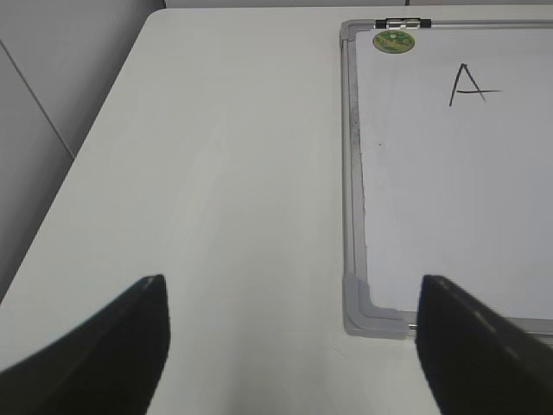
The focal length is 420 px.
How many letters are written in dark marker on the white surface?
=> One letter
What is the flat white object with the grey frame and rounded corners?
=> It is a whiteboard.
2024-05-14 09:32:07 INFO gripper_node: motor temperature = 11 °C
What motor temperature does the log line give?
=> 11 °C
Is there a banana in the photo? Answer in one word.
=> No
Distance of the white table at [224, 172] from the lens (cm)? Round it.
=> 42
